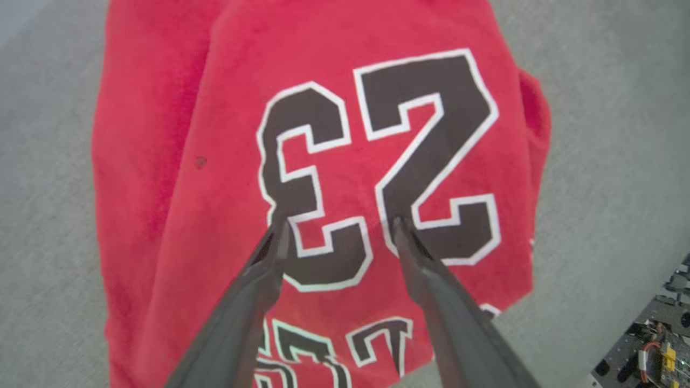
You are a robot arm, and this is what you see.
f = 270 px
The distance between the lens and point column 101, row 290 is 147 mm.
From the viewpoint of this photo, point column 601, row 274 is 183 mm away.
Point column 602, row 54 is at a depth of 185 mm.
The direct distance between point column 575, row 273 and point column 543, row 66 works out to 146 mm.
